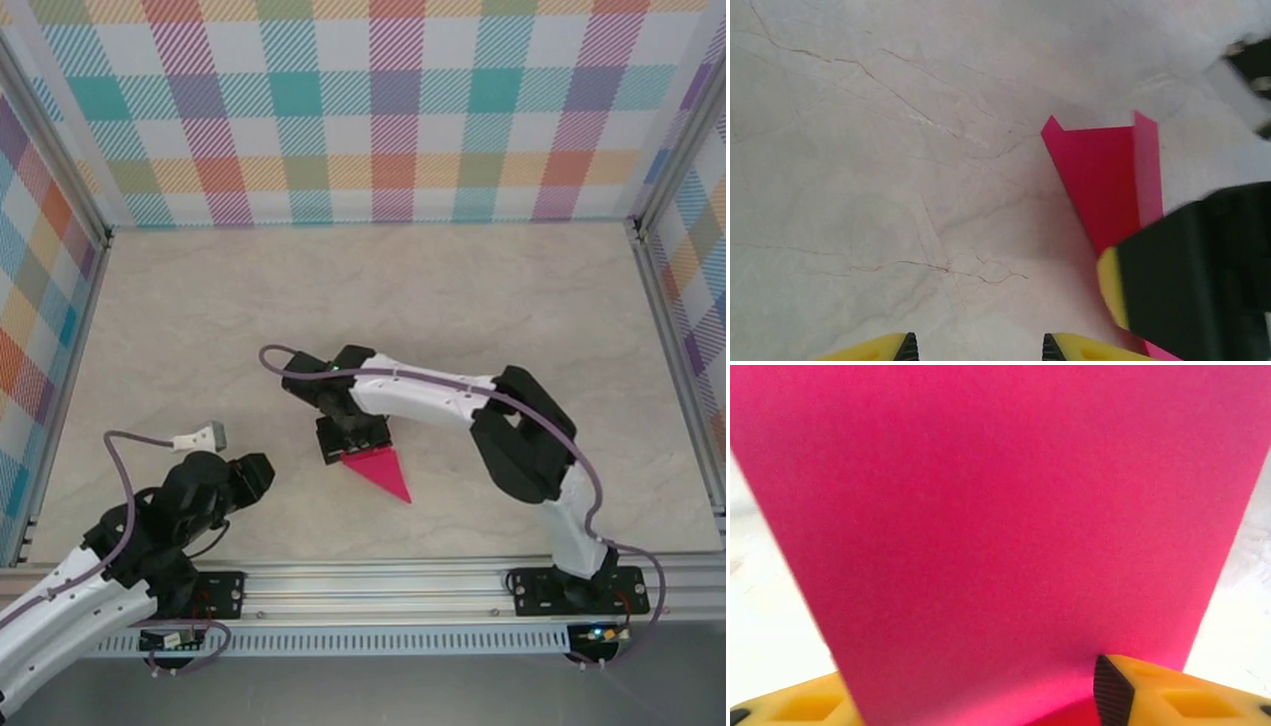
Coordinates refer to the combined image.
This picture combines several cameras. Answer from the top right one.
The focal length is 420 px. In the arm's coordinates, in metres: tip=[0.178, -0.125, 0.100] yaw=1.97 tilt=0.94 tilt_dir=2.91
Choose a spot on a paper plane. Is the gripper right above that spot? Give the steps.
Paper plane: at (1101, 179)
Spot straight below the gripper: (834, 334)
Error right in the picture ≈ 0.164 m
Error up in the picture ≈ 0.089 m
Picture right, in the arm's axes = (cos(yaw), sin(yaw)) = (cos(1.97), sin(1.97)) = (-0.389, 0.921)
Picture up, in the arm's axes = (-sin(yaw), cos(yaw)) = (-0.921, -0.389)
Move = error right · picture right + error up · picture up = 0.164 · (-0.389, 0.921) + 0.089 · (-0.921, -0.389) = (-0.146, 0.116) m
Target = tip + move = (0.178, -0.125) + (-0.146, 0.116) = (0.032, -0.009) m
Distance to move = √((-0.146)² + 0.116²) = 0.186 m
Lined up (within 0.02 m)? 0.186 ≥ 0.02, so no
